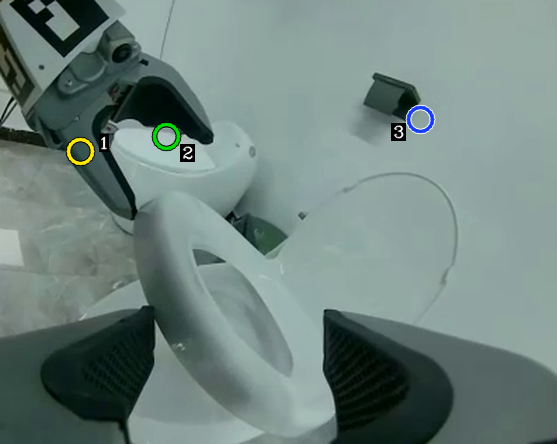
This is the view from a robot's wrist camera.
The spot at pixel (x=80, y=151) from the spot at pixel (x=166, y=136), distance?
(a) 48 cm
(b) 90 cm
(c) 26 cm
(b) 90 cm
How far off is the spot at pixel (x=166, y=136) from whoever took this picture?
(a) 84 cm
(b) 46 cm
(a) 84 cm
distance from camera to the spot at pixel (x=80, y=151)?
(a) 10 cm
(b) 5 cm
(a) 10 cm
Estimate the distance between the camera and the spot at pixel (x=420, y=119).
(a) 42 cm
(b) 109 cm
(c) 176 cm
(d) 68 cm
(d) 68 cm
